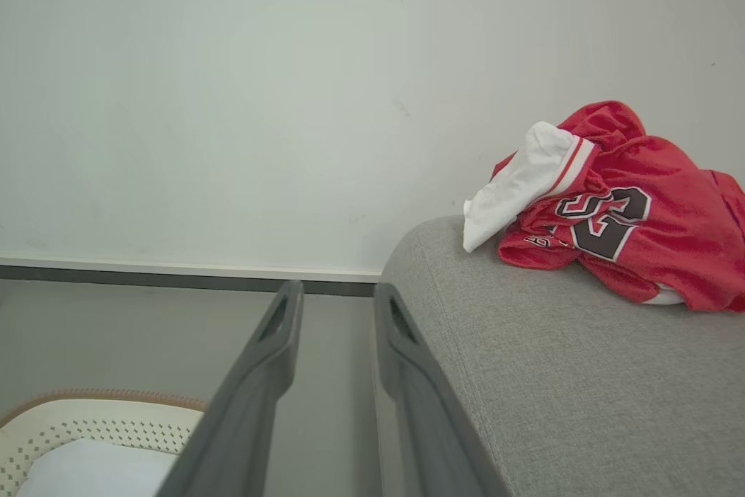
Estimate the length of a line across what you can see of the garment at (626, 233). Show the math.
True size: about 13.9 cm
Opposite edges: (610, 289), (656, 137)
Apparent size = sqrt((656 - 610)^2 + (289 - 137)^2) = 159 px
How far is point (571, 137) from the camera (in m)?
0.30
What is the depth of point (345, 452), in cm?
54.0
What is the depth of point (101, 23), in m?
0.55
